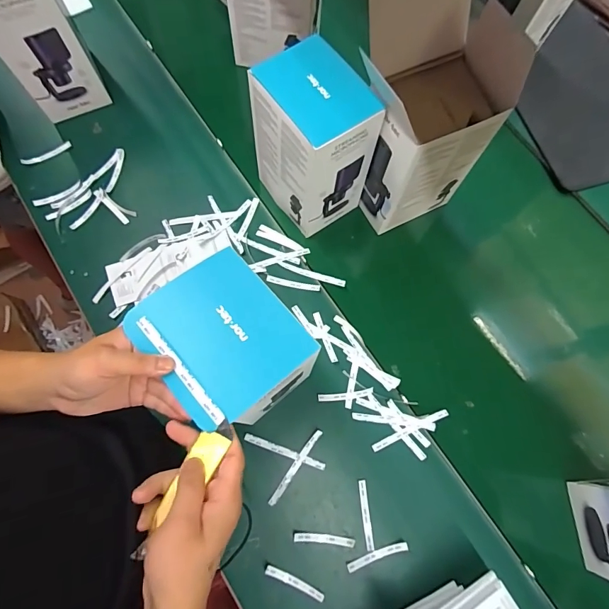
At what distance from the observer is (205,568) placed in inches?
11.59

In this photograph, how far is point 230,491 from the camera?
1.066 feet

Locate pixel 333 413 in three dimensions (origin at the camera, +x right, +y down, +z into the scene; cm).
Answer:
(4.4, 16.6, 60.5)

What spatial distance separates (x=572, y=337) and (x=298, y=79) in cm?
153.3

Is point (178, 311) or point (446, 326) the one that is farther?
point (446, 326)

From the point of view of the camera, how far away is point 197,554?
0.293m

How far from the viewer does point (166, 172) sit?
73.2 cm

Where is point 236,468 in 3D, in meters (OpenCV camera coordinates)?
(-0.058, 0.140, 0.339)

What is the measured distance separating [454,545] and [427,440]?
0.138m

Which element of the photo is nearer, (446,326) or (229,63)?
(446,326)

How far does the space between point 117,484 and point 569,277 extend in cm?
165.2

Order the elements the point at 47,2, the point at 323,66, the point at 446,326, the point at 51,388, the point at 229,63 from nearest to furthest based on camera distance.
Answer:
the point at 51,388 < the point at 323,66 < the point at 47,2 < the point at 446,326 < the point at 229,63

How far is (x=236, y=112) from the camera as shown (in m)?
1.104

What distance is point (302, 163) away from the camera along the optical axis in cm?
52.6

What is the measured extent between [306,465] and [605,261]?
4.506ft

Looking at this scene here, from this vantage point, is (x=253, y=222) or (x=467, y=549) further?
(x=253, y=222)

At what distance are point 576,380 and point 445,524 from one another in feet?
4.312

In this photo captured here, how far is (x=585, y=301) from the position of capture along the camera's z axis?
57.92 inches

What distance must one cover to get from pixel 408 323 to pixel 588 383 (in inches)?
44.71

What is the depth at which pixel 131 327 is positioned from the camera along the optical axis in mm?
377

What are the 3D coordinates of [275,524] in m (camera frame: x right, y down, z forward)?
(-0.040, 0.309, 0.557)

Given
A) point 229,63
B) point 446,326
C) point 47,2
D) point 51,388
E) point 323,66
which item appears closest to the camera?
point 51,388

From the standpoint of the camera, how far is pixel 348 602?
53.3 centimetres
